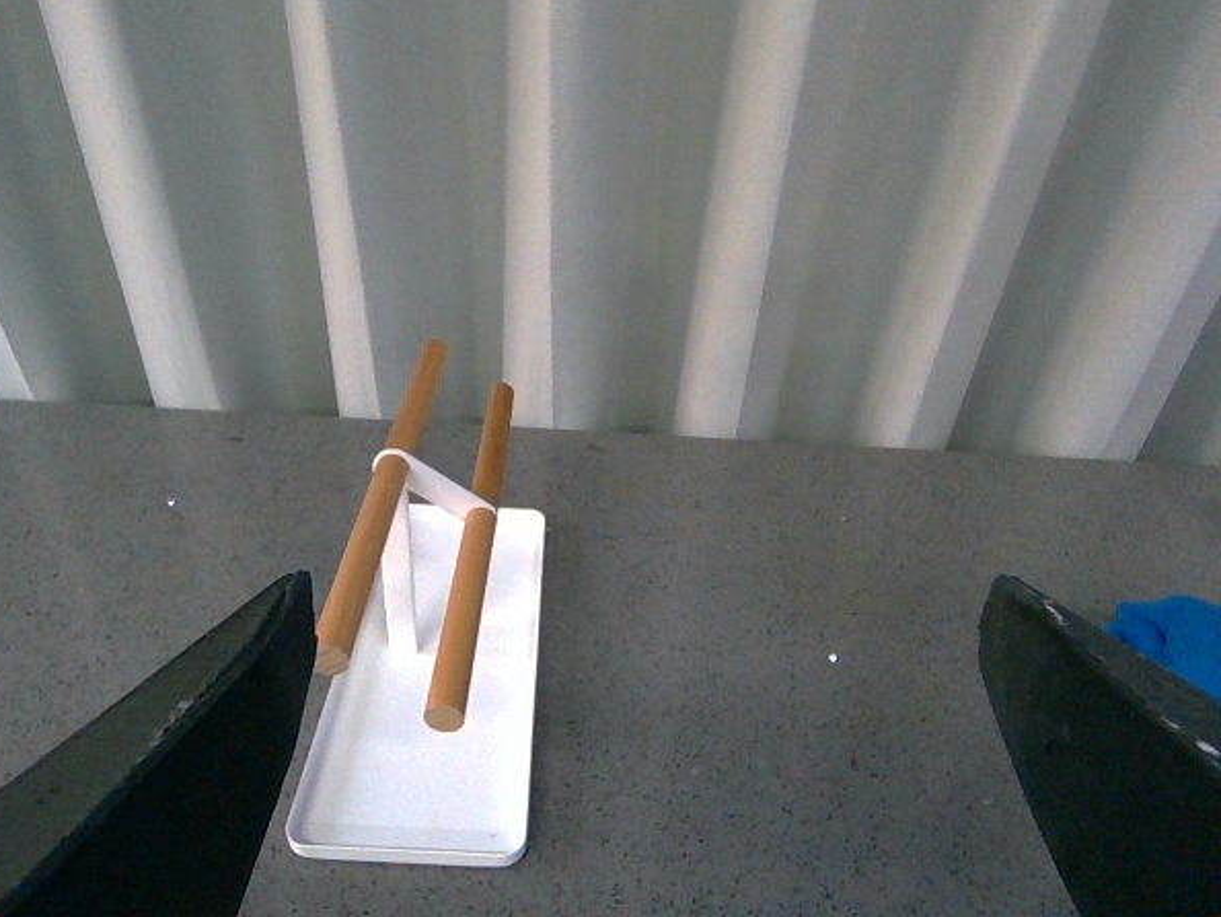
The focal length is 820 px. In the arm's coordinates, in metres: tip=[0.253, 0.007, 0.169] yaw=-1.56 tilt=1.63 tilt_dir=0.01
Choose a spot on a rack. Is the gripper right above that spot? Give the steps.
Rack: at (422, 774)
Going straight down, the gripper lands: below the image
Gap right in the image ~ -0.068 m
Gap up in the image ~ 0.204 m
Image right, in the arm's axes = (cos(yaw), sin(yaw)) = (cos(-1.56), sin(-1.56)) = (0.011, -1.000)
Image up, in the arm's axes = (-sin(yaw), cos(yaw)) = (1.000, 0.011)
Move = gap right * image right + gap up * image up = -0.068 * (0.011, -1.000) + 0.204 * (1.000, 0.011) = (0.203, 0.070) m
Goal = tip + move = (0.253, 0.007) + (0.203, 0.070) = (0.456, 0.077) m
Length of the move = sqrt(0.203**2 + 0.070**2) = 0.215 m
Lined up (within 0.02 m)? 0.215 >= 0.02, so no
